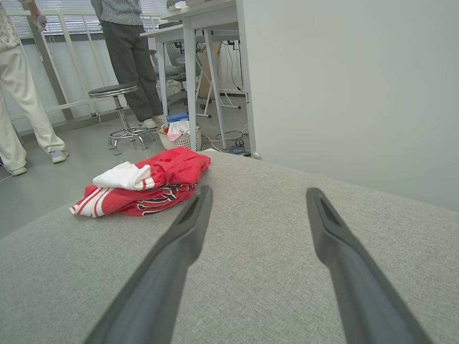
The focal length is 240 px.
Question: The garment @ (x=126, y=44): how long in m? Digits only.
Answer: 0.802

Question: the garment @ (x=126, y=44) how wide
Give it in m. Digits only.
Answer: 0.324

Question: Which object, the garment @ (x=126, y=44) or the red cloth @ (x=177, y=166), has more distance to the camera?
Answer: garment

